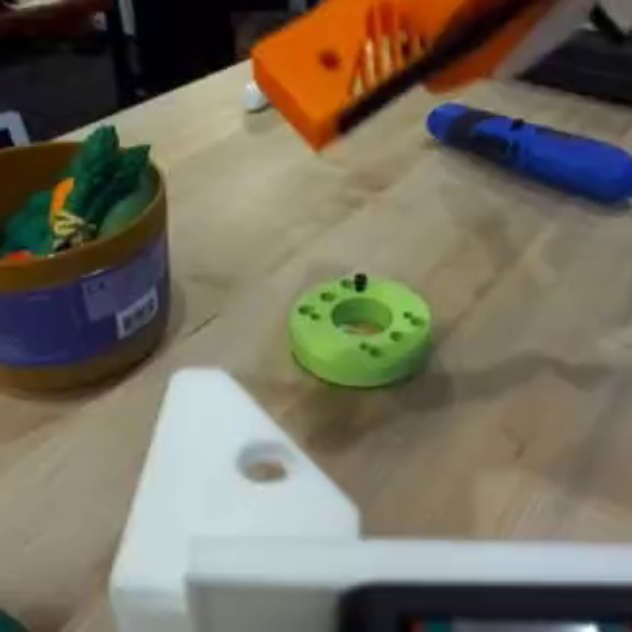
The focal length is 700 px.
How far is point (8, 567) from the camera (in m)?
0.316
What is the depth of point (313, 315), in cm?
43.5
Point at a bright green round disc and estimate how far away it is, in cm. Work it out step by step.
Pixel: (361, 316)
Edges: (289, 330), (430, 330)
Apparent size = 430 - 289 = 141 px
Actual size ~ 8.4 cm
Depth = focal length * actual size / apparent size = 700 * 8.4 / 141 = 41.7 cm
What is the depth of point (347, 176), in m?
0.626
